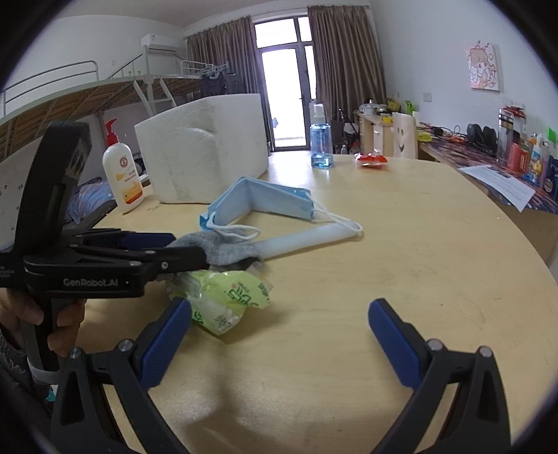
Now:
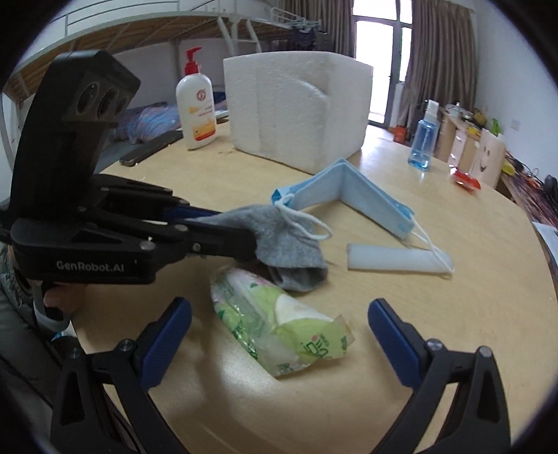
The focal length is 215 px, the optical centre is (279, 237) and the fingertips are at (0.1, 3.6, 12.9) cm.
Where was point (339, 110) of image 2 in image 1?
[230, 143]
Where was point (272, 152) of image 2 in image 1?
[187, 196]
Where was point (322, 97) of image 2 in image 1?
[210, 137]
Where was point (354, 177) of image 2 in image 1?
[256, 186]
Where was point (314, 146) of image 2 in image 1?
[214, 180]
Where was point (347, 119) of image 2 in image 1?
[241, 148]
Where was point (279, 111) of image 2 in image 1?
[182, 159]
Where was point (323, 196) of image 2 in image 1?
[238, 211]
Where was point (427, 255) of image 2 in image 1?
[332, 226]
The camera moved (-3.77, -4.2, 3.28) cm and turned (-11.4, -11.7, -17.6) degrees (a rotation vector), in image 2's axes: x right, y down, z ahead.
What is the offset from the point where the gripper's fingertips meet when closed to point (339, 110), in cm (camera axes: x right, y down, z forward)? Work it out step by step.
Match in image 1: (230, 143)
Lens distortion: too large to triangulate
Depth by eye: about 21.9 cm
Right of the camera: about 7.3 cm
Down from the camera: about -15.4 cm
Offset = (right, down, depth) - fingertips = (7.3, -15.4, 21.9) - (0.1, 3.6, 12.9) = (7.2, -19.0, 9.0) cm
Between the fingers? no
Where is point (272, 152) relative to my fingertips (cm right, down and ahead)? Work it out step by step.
Match in image 1: (187, 196)
Lens distortion: too large to triangulate
Depth by eye: about 28.9 cm
Right of the camera: about -1.0 cm
Down from the camera: about -12.1 cm
Offset = (right, down, depth) - fingertips = (-1.0, -12.1, 28.9) - (0.1, 3.6, 12.9) = (-1.1, -15.7, 16.0) cm
Between the fingers? no
